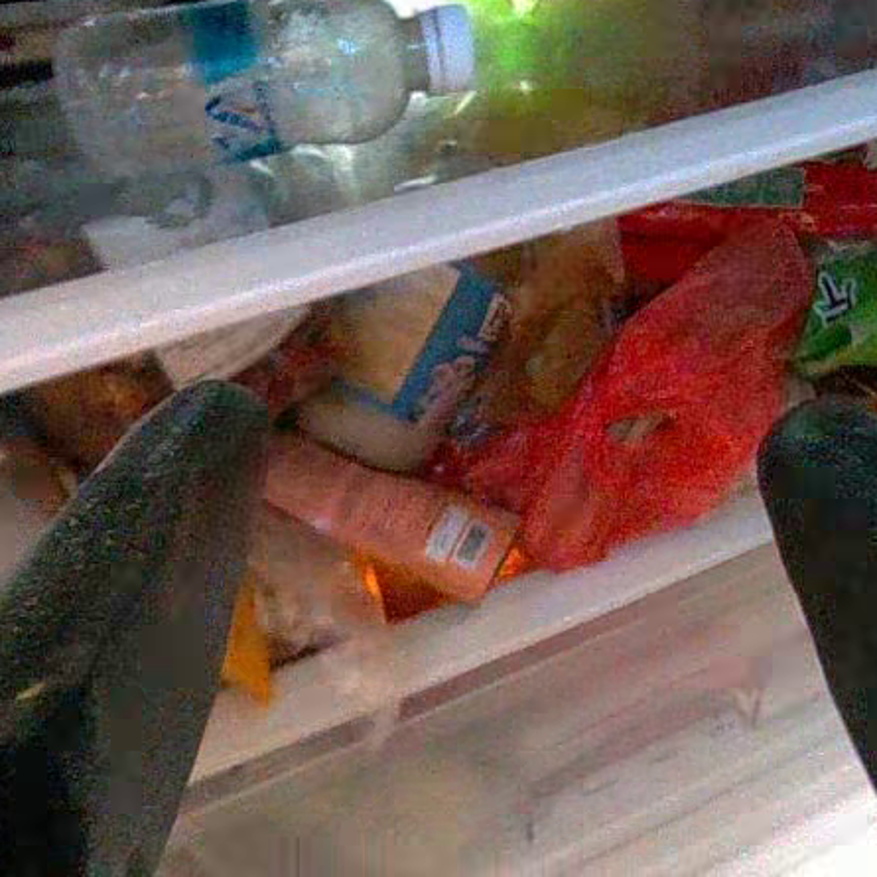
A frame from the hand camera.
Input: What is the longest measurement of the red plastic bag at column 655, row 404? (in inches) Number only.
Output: 6.8
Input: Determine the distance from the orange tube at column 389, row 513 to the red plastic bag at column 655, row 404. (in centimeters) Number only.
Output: 12.9
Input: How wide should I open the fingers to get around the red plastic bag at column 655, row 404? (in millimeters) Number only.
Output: 86
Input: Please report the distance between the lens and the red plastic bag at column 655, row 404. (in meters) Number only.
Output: 0.360
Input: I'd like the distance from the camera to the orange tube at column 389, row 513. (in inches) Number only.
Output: 14.3
